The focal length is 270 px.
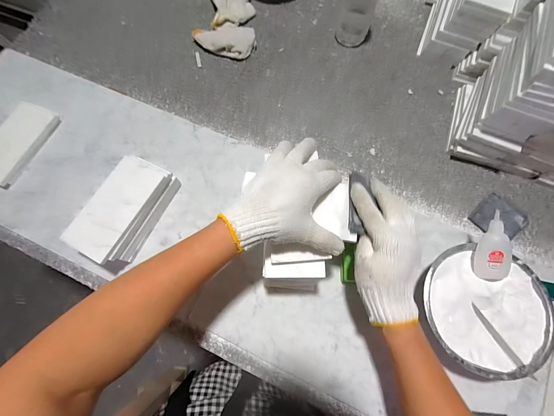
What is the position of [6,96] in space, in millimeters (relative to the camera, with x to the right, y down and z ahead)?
(-537, -222, 545)

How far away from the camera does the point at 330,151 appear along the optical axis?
1.664 feet

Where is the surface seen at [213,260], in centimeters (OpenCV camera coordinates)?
(-6.3, 5.1, 26.9)

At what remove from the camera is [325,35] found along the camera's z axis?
0.598 m

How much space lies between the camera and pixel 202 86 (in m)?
0.555

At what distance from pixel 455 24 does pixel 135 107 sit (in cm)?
61.3

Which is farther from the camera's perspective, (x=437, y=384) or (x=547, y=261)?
(x=547, y=261)

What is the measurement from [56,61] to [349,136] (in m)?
0.634

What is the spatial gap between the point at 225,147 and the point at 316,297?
302 millimetres

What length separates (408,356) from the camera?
0.288 meters

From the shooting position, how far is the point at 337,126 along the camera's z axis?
523mm

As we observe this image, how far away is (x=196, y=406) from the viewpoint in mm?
424

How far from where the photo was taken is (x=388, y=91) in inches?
21.71

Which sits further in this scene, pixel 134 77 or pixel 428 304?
pixel 134 77

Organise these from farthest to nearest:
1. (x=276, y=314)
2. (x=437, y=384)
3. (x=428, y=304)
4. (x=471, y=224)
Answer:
(x=471, y=224) > (x=276, y=314) > (x=428, y=304) > (x=437, y=384)

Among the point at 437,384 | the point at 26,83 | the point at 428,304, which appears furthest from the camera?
the point at 26,83

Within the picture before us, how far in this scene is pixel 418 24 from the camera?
0.607 meters

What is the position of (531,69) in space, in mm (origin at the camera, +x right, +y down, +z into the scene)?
(329, -179, 354)

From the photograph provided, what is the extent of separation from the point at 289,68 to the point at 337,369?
54.9cm

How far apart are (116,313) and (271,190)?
0.598 ft

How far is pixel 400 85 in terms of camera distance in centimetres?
55.5

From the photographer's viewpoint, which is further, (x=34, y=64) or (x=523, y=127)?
(x=34, y=64)

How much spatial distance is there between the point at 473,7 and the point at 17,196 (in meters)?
0.845
